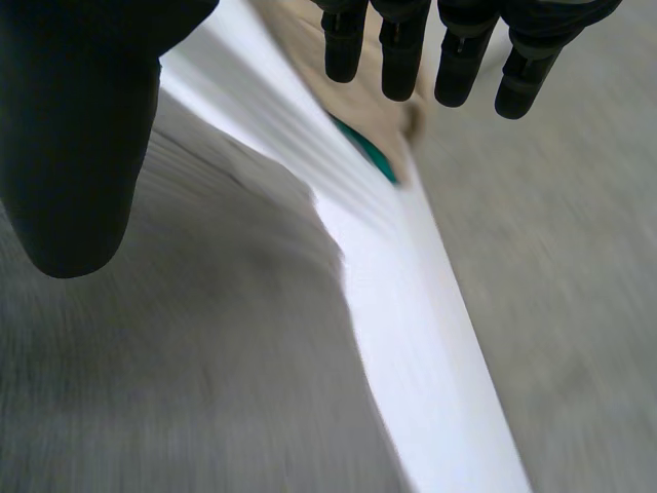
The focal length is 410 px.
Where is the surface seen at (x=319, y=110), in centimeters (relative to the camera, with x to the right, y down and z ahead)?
(-0.6, -15.7, 47.7)

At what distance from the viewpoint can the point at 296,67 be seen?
0.470m

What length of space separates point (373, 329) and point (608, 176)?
0.483 m

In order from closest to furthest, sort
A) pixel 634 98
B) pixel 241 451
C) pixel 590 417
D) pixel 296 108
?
pixel 241 451
pixel 296 108
pixel 590 417
pixel 634 98

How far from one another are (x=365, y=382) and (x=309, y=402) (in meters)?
0.071

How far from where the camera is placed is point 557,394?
1.754 ft

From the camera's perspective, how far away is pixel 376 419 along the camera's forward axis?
0.284m

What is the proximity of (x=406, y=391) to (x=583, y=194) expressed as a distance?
1.513 feet

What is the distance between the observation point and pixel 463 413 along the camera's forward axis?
0.427 meters

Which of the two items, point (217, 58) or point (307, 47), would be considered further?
point (307, 47)

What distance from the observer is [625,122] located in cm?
60.3

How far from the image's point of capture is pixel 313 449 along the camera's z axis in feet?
0.730

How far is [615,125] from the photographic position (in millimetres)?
610

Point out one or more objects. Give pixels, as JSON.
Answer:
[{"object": "towel", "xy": [175, 380]}]

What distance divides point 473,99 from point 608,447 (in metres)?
0.617

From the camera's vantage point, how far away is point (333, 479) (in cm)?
22.4

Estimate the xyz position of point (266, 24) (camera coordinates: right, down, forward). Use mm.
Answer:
(-65, -244, 447)

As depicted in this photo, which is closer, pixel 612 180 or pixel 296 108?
pixel 296 108
